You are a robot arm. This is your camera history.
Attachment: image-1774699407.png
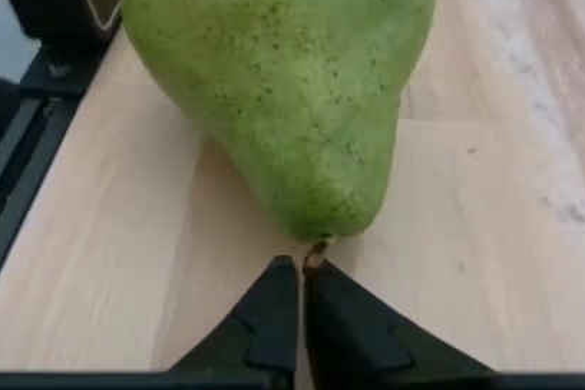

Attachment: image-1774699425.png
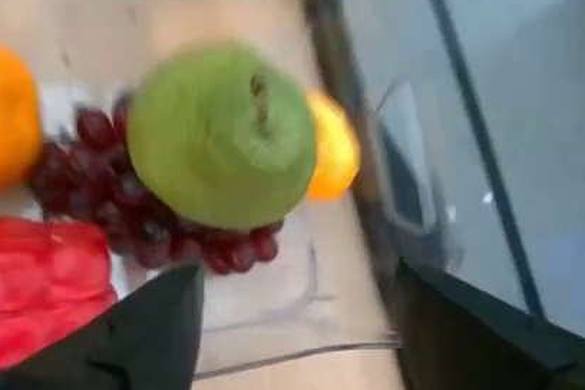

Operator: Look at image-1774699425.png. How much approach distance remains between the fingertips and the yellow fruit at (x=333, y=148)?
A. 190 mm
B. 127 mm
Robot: B
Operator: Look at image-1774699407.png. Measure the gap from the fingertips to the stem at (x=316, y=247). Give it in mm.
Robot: 8 mm
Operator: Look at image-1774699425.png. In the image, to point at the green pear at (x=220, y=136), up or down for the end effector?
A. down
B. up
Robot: B
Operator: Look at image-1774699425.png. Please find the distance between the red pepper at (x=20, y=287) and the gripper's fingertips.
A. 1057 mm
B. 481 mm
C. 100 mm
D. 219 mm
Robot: C
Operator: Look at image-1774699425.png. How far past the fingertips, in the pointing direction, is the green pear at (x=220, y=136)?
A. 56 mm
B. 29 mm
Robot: A
